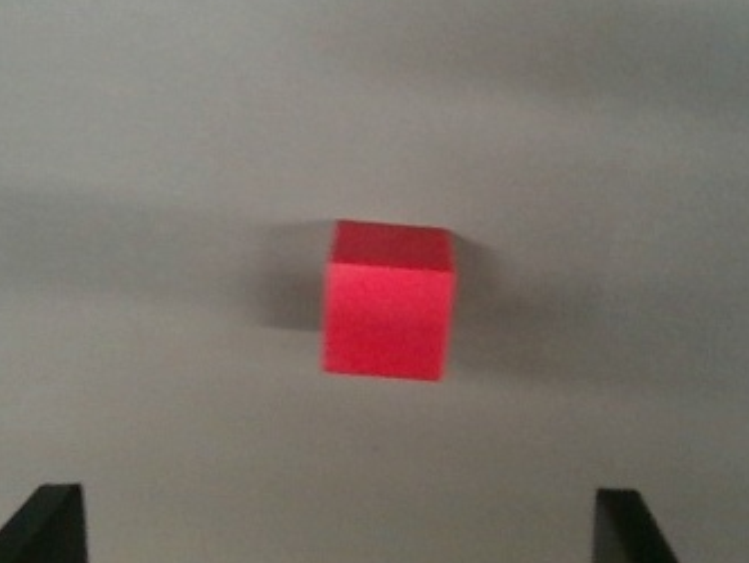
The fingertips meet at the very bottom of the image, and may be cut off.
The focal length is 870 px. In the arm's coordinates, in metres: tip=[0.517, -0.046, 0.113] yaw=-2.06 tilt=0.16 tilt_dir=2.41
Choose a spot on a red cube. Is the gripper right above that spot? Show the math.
Red cube: pixel (392, 271)
Spot straight below the gripper: (373, 343)
Offset right in the image ~ 0.008 m
Offset up in the image ~ 0.032 m
Image right, in the arm's axes = (cos(yaw), sin(yaw)) = (cos(-2.06), sin(-2.06)) = (-0.470, -0.883)
Image up, in the arm's axes = (-sin(yaw), cos(yaw)) = (0.883, -0.470)
Move = offset right * image right + offset up * image up = 0.008 * (-0.470, -0.883) + 0.032 * (0.883, -0.470) = (0.024, -0.022) m
Goal = tip + move = (0.517, -0.046) + (0.024, -0.022) = (0.541, -0.068) m
Distance to move = sqrt(0.024**2 + (-0.022)**2) = 0.033 m
Lined up (within 0.02 m)? 0.033 >= 0.02, so no
